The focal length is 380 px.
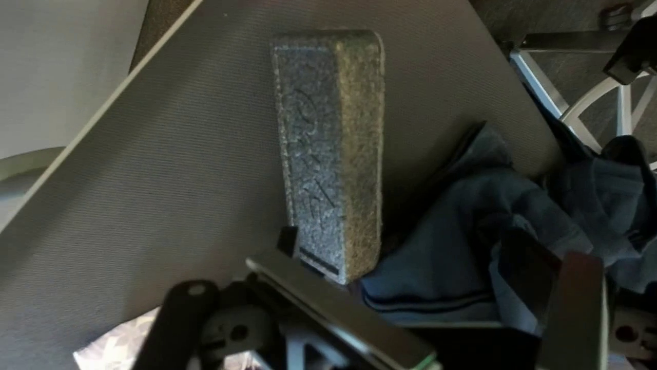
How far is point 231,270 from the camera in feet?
0.80

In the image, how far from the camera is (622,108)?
81.5 centimetres

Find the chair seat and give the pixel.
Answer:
[195, 169]

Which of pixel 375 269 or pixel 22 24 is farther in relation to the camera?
pixel 22 24

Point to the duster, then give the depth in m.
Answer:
[329,154], 0.175 m

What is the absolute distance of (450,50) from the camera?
223mm

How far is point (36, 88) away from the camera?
1.780ft

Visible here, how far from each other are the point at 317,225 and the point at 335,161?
41mm

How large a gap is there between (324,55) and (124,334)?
0.21 meters

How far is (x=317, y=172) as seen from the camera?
0.611ft

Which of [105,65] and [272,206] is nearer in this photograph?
[272,206]

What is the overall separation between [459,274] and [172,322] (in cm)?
16.0

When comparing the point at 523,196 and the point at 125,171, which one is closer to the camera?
the point at 125,171

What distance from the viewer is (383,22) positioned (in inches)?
8.15

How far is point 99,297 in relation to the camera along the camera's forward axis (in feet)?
0.77

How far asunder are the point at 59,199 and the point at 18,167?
0.195ft

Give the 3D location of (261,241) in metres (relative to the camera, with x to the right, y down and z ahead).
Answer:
(-0.044, 0.035, 0.240)

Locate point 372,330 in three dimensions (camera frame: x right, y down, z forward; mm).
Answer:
(9, 31, 82)

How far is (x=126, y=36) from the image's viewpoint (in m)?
0.77
